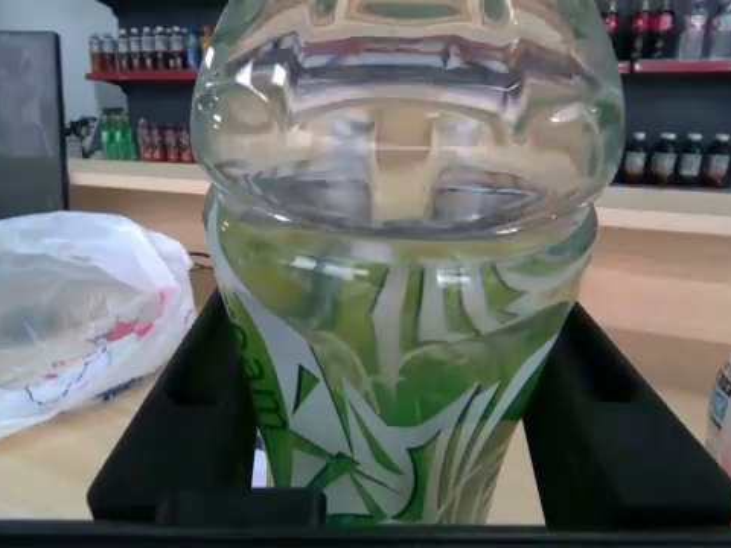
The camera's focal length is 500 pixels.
(1) Distance of the bag at (15,335) from the lens?
Solution: About 611 mm
(2) Work out how far the surface at (520,468) is from the camera's viewpoint.
Solution: About 416 mm
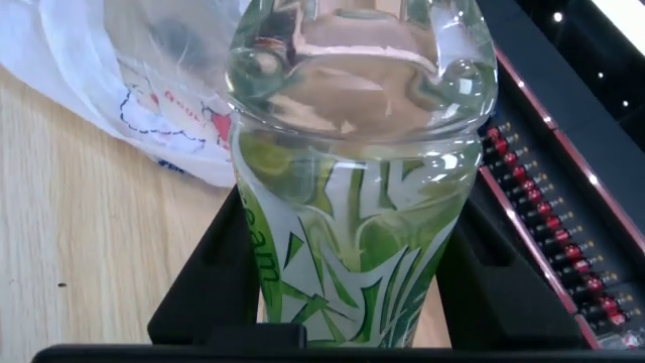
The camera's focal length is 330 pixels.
(3) Distance of the surface at (72,254) from the lens?
Solution: About 232 mm
(4) Work out how far the surface at (546,98) is from the camera's viewpoint.
Solution: About 2185 mm
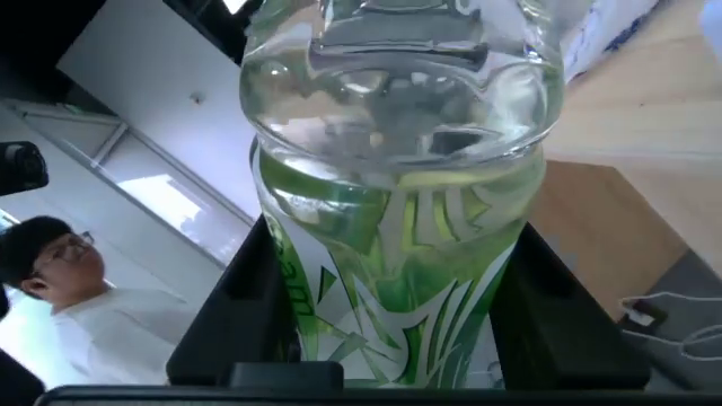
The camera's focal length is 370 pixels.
(5) Distance of the surface at (59,263) from the lens?
Solution: About 862 mm
(6) Work out how far the surface at (574,173) is from the camera's viewpoint.
Solution: About 1149 mm
